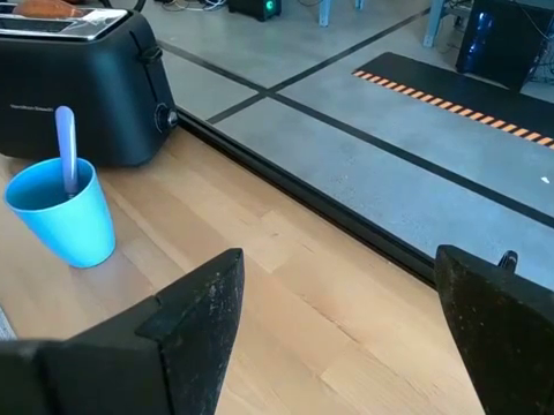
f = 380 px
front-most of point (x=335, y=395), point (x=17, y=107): Point (x=335, y=395)
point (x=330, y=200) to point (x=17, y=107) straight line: 40.6 centimetres
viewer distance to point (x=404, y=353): 33.7 centimetres
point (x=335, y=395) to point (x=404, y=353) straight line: 7.6 centimetres
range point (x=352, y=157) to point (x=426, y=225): 53.4 centimetres
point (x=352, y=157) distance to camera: 188.7 centimetres
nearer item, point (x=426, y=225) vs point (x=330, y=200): Point (x=330, y=200)
